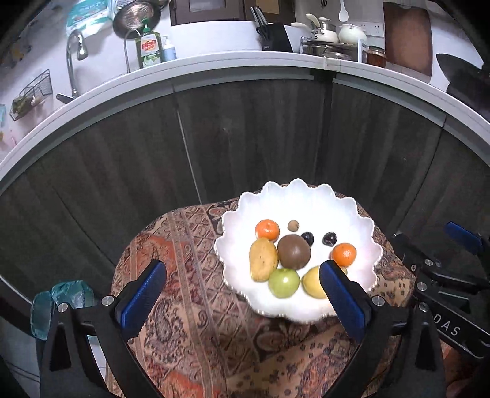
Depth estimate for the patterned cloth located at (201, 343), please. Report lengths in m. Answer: 0.228
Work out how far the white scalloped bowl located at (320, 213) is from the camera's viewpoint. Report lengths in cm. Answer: 37.2
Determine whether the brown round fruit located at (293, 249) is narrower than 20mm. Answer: No.
